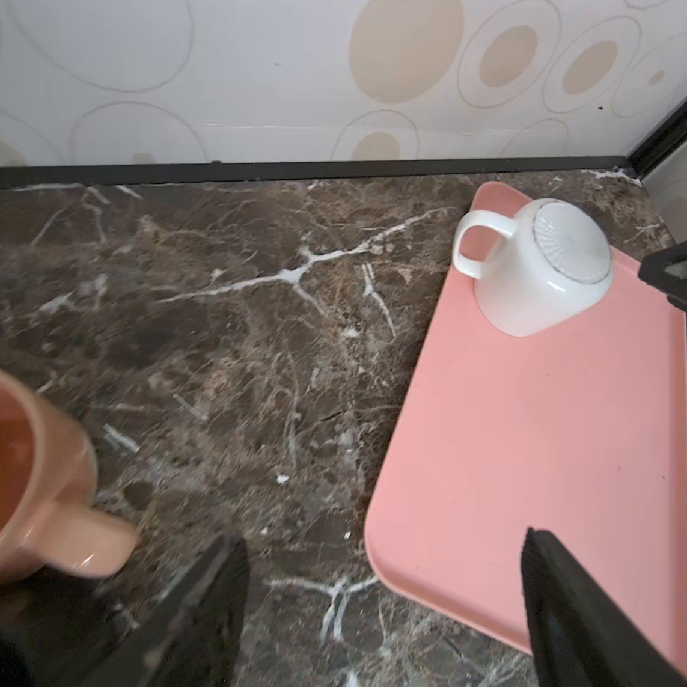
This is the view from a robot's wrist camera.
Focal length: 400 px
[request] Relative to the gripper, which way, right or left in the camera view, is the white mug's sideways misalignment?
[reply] right
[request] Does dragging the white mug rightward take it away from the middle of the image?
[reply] yes
